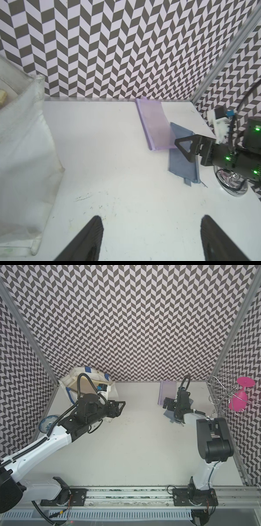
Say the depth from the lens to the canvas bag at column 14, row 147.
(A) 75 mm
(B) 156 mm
(B)
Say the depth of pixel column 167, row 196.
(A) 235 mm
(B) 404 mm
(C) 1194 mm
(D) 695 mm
(B)
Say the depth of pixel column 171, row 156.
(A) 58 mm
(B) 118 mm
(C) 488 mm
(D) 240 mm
(C)
